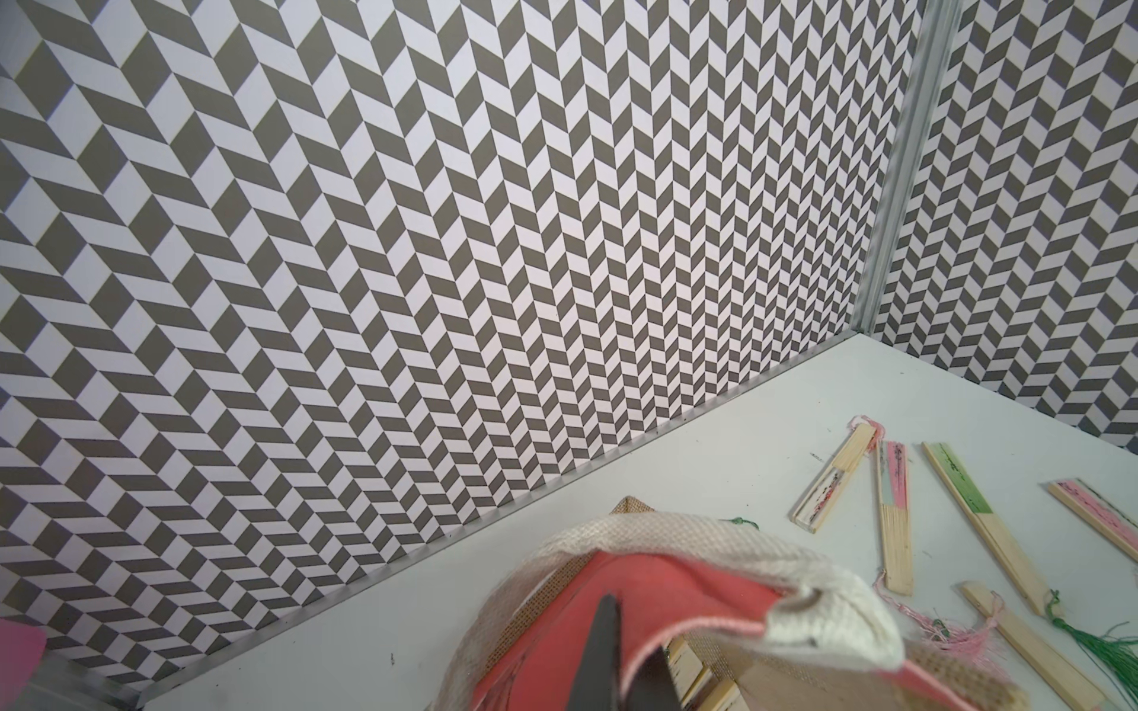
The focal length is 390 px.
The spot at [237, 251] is 0.366 metres above the work surface.
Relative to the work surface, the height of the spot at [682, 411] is 0.000 metres.
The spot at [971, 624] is 0.000 metres above the work surface.
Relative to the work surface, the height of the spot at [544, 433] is 0.076 metres.
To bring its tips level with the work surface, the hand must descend 0.336 metres.
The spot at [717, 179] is 0.319 metres above the work surface.
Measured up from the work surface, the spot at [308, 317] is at 0.303 metres.
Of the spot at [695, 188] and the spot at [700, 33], the spot at [700, 33] is higher.
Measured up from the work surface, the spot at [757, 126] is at 0.365 metres.
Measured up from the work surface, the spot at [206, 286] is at 0.348 metres.
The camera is 0.432 metres above the work surface.
